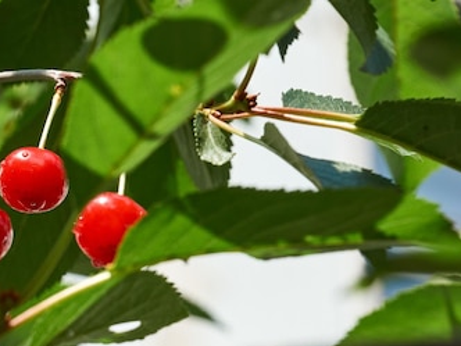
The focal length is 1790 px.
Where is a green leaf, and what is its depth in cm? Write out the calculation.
Location: (261, 224)
Opposite edges: (125, 238), (400, 202)
Apparent span = sqrt((400 - 125)^2 + (238 - 202)^2) = 277 px
Actual span ≈ 6.8 cm
Distance = focal length * actual span / apparent span = 1790 * 6.8 / 277 = 43.9 cm
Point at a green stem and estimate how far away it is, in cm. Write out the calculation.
Location: (59, 298)
Opposite edges: (7, 325), (110, 271)
Apparent span = sqrt((110 - 7)^2 + (325 - 271)^2) = 116 px
Actual span ≈ 3.1 cm
Distance = focal length * actual span / apparent span = 1790 * 3.1 / 116 = 47.8 cm
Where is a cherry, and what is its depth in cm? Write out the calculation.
Location: (106, 225)
Opposite edges: (86, 254), (125, 196)
Apparent span = sqrt((125 - 86)^2 + (254 - 196)^2) = 70 px
Actual span ≈ 2.0 cm
Distance = focal length * actual span / apparent span = 1790 * 2.0 / 70 = 51.1 cm
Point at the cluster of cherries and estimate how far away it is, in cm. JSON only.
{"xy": [29, 198], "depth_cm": 51.7}
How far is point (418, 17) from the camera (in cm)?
61.1
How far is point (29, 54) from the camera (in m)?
0.592
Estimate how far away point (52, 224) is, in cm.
58.1
